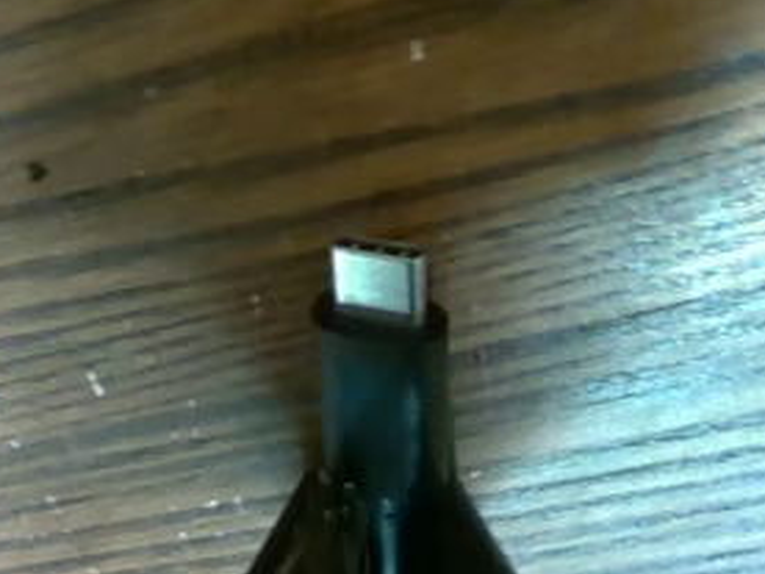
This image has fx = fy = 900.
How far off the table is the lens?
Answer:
6.7 cm
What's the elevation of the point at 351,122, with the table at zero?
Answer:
0.0 cm
